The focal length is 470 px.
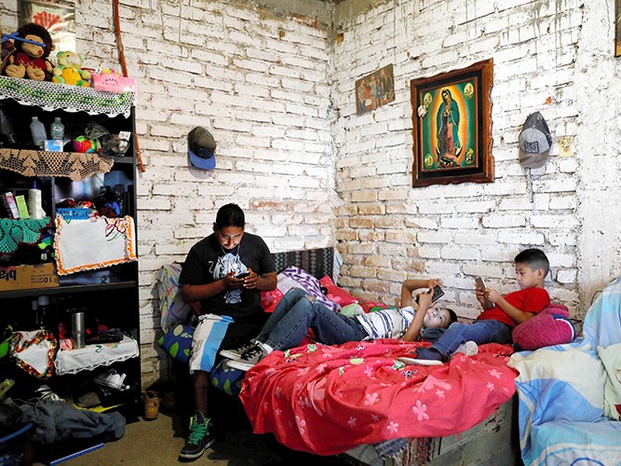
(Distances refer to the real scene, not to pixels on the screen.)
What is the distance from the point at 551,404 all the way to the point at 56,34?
368cm

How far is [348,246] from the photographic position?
437 centimetres

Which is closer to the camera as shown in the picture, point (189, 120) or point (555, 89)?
point (555, 89)

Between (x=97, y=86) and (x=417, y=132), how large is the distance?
2.30 meters

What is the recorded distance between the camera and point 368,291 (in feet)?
13.8

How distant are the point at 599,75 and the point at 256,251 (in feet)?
7.86

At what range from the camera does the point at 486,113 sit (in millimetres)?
3199

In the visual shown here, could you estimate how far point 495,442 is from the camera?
2083mm

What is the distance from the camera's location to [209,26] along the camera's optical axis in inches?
151

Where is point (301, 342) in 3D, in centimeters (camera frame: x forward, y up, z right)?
(281, -66, -5)

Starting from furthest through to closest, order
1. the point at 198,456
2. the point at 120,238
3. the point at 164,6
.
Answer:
the point at 164,6
the point at 120,238
the point at 198,456

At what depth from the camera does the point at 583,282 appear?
108 inches

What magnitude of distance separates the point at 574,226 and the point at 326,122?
8.18ft

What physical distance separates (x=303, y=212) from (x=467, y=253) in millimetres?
1600

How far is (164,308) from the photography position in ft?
11.1

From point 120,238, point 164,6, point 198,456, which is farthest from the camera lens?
point 164,6

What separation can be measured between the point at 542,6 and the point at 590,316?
1.92m

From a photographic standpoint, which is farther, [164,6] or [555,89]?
[164,6]

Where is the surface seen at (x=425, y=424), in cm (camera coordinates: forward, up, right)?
(176, -73, 43)

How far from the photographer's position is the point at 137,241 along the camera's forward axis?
10.7ft

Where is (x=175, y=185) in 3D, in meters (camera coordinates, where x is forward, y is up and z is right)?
(3.69, 0.37, -1.05)

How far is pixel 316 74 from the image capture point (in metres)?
4.45

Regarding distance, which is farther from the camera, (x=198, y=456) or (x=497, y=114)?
(x=497, y=114)
